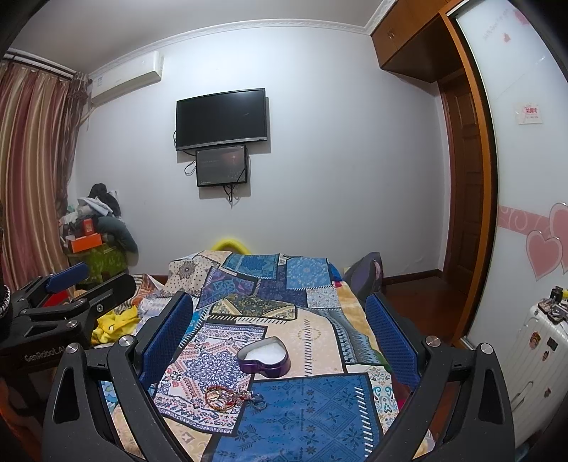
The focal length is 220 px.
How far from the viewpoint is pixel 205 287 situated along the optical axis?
0.79 m

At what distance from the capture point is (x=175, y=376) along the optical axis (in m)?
0.31

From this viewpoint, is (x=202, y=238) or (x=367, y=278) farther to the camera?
(x=202, y=238)

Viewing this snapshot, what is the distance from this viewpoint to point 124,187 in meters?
1.61

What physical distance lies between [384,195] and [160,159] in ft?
6.25

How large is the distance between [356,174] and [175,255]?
165.6 cm

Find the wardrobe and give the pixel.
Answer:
(476,178)

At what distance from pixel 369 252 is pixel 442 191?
1.02 meters

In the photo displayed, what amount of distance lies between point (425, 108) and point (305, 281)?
2.03m

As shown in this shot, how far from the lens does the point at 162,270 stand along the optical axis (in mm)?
1781

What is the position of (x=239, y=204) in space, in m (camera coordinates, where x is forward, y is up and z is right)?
(1.675, 0.231, -0.290)

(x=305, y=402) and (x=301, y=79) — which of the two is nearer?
(x=305, y=402)

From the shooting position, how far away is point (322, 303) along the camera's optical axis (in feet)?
2.59

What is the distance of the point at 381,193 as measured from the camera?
1670 mm

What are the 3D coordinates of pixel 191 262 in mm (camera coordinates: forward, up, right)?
(902, -120, -368)

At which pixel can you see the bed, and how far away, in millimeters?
[284, 320], 551 millimeters

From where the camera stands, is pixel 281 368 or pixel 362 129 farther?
pixel 362 129

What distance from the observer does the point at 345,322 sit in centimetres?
64.0

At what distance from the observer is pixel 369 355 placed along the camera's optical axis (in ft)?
1.22
